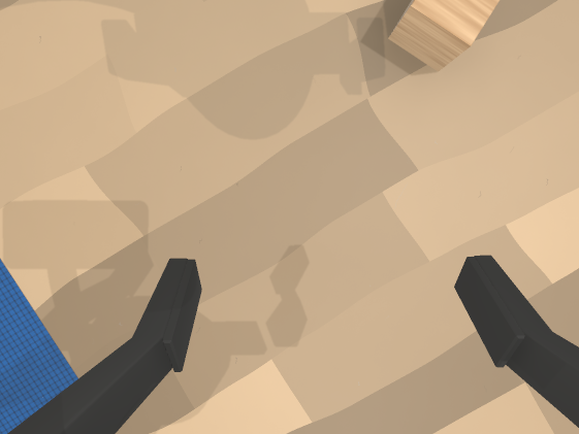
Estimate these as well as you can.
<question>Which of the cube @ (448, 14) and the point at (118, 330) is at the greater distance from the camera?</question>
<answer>point at (118, 330)</answer>
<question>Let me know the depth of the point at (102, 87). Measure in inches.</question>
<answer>8.1</answer>
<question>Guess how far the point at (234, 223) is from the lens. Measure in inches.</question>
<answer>8.4</answer>
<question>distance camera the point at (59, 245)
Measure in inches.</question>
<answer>8.3</answer>
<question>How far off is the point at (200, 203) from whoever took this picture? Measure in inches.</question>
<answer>8.3</answer>
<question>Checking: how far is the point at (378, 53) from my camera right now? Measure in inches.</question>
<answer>8.2</answer>
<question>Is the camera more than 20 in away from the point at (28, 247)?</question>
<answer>No</answer>
